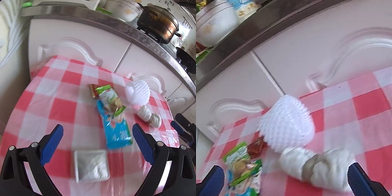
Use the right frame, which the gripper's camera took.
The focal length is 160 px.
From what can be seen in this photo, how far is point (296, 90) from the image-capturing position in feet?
1.198

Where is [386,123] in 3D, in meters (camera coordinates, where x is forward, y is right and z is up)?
(0.187, 0.123, -0.029)

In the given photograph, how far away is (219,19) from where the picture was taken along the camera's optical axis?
31.0 cm

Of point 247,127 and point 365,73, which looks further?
point 247,127

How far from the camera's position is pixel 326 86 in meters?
0.341

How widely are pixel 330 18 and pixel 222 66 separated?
25.4cm

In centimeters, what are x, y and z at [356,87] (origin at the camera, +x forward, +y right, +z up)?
(27.9, 11.3, 2.1)

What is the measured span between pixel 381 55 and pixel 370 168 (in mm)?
222

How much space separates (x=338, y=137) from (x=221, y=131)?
0.392 meters

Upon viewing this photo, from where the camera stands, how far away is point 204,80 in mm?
375

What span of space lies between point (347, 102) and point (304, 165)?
0.138 metres

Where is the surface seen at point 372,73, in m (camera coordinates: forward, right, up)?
(0.287, 0.151, 0.052)

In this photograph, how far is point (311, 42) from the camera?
0.294m

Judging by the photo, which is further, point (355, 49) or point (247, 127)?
point (247, 127)

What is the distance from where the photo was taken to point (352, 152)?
0.185m

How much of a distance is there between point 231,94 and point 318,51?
24.8cm

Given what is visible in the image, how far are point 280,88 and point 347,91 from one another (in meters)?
0.156

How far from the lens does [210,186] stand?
0.078 meters

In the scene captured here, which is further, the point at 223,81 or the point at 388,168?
the point at 223,81

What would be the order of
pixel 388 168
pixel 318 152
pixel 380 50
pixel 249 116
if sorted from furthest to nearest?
pixel 249 116 → pixel 380 50 → pixel 318 152 → pixel 388 168

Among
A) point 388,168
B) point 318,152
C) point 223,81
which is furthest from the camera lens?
point 223,81

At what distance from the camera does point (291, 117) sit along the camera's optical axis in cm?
21.0

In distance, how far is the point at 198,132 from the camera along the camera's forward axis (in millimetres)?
605
